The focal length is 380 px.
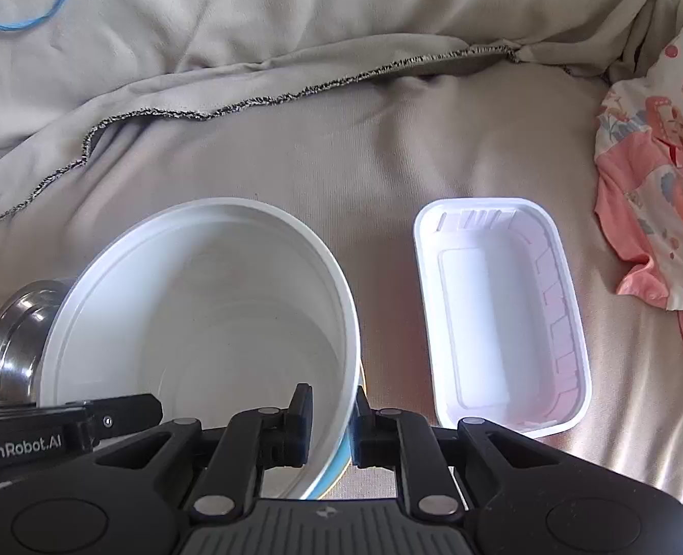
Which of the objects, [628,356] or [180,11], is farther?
[180,11]

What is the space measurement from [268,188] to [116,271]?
0.701ft

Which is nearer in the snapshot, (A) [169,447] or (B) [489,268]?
(A) [169,447]

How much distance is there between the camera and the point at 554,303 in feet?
0.876

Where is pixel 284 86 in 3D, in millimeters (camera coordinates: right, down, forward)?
(-63, -222, 401)

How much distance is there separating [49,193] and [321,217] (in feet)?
1.187

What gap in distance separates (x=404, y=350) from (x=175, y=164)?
296mm

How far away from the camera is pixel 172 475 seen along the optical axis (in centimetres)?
6.1

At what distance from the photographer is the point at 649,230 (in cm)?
29.0

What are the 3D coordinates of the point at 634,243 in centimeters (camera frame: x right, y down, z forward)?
(28.8, -3.9, 29.3)

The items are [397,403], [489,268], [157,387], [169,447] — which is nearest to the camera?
[169,447]

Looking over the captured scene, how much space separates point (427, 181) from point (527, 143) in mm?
138

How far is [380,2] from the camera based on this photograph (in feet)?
1.239

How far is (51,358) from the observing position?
0.398 feet

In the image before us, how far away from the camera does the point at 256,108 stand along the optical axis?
0.389 metres

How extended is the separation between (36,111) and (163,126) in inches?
9.67

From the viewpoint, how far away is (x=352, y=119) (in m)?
0.372

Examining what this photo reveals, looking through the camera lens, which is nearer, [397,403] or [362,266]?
[397,403]

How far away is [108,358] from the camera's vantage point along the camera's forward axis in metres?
0.143

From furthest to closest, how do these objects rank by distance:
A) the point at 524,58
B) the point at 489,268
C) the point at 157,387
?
the point at 524,58
the point at 489,268
the point at 157,387

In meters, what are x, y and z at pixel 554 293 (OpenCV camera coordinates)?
(0.168, 0.010, 0.268)

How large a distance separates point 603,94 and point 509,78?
0.518 ft

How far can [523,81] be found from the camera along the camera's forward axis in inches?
15.94
